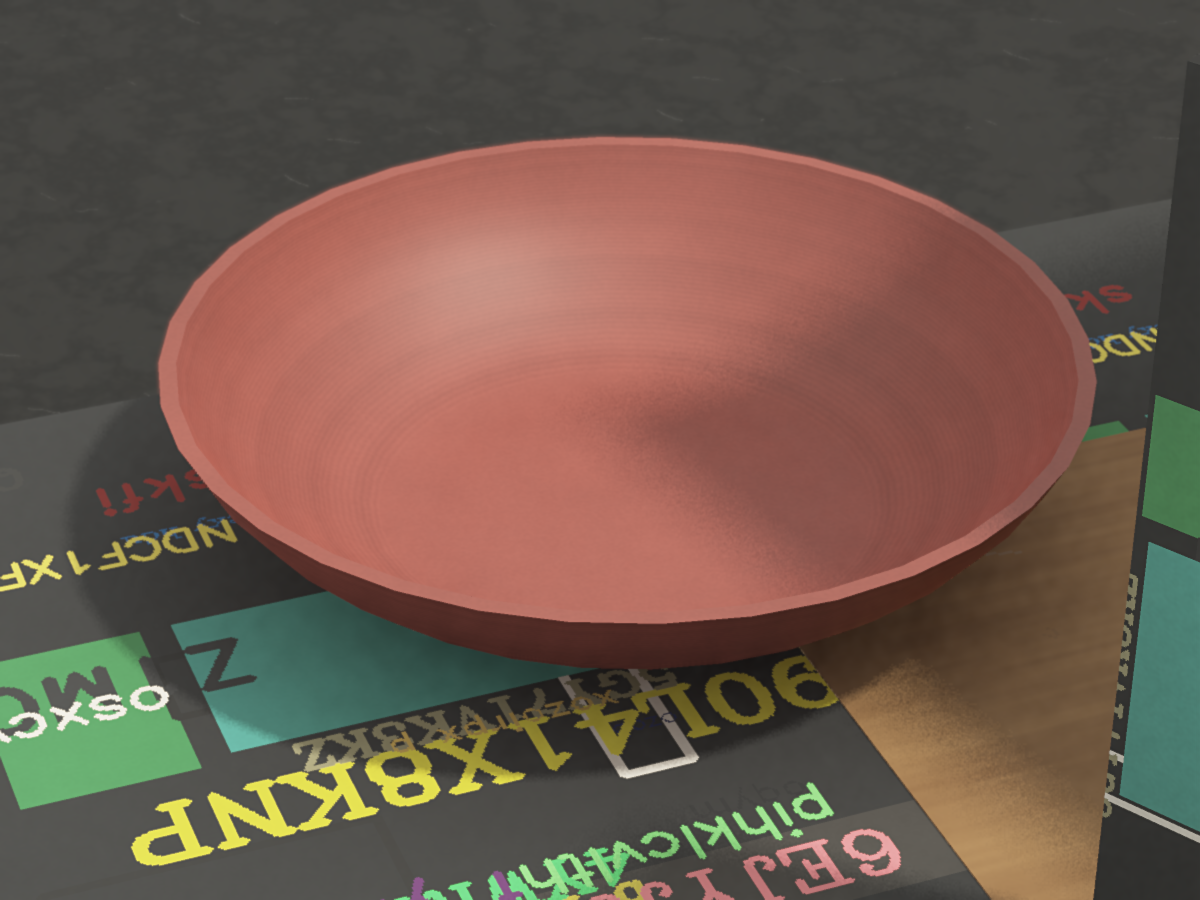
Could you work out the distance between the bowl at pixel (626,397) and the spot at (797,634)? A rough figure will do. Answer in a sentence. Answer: The distance is about 0.1 meters.
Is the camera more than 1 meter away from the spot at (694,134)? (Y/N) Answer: Y.
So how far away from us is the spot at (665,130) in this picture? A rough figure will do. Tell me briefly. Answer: Somewhere near 2.6 meters.
